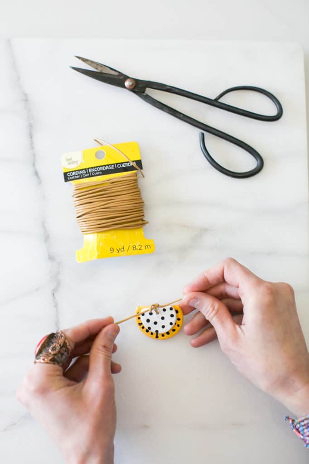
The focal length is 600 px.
Let me know the depth of the scissors. Answer in centimeters.
Answer: About 55.1 centimetres
What's the camera depth reading for the yellow cord packaging card located at (102,177)? Answer in centimeters.
Answer: About 53.9 centimetres
Along the viewing direction, how far away is the black label on cord card located at (102,170)? Answer in centimeters.
Answer: About 53.9 centimetres
Please compute the straight-line distance between the yellow cord packaging card located at (102,177) and the black label on cord card located at (102,170). Answer in centimeters.
Answer: About 0.7 centimetres
What depth would a depth sensor at the camera report for the spool of leather cord? Answer in centimeters.
Answer: About 52.8 centimetres
I'd like the distance from the camera to the spot at pixel (72,368). Answer in centimeters.
Answer: About 50.8 centimetres
Give the depth of the spot at pixel (212,219) relative to the camera. Answer in centimeters.
Answer: About 56.0 centimetres
Distance of the spot at pixel (233,228) from the lens? Answer in centimeters.
Answer: About 56.0 centimetres
